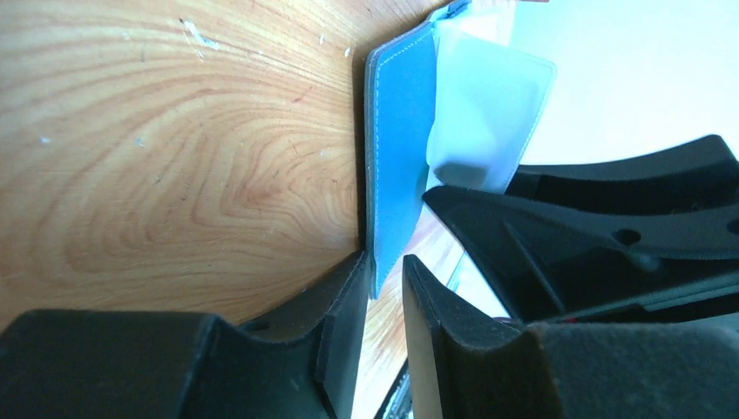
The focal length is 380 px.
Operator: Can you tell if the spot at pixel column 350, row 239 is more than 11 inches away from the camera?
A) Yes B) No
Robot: B
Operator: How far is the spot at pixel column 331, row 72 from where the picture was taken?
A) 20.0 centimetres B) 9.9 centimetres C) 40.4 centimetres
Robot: B
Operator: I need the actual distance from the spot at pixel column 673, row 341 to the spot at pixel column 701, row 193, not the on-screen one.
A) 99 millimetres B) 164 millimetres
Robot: B
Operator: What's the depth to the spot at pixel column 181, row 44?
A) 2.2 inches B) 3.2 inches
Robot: A
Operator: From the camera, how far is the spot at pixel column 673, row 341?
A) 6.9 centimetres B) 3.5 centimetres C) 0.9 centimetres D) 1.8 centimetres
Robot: B
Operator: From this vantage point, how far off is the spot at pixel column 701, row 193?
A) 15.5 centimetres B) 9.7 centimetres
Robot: A
